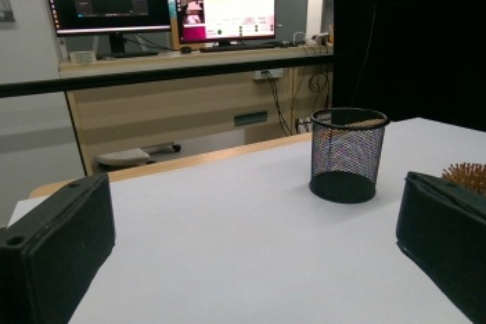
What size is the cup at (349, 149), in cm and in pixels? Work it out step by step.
True span ≈ 12.4 cm
Opposite edges: (347, 203), (351, 109)
Apparent span = √((351 − 347)² + (203 − 109)²) = 94 px
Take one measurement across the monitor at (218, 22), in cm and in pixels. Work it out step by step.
True span ≈ 59.7 cm
Opposite edges: (177, 22), (274, 22)
Apparent span = 274 − 177 = 97 px
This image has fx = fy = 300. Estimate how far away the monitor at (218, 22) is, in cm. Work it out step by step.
Distance = focal length × true span ÷ apparent span = 300 × 59.7 ÷ 97 = 184.6 cm
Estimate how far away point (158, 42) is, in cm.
184.4
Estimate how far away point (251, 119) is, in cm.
168.8
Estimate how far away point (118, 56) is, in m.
1.561
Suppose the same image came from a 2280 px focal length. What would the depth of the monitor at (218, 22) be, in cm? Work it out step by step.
Distance = focal length × true span ÷ apparent span = 2280 × 59.7 ÷ 97 = 1403.3 cm
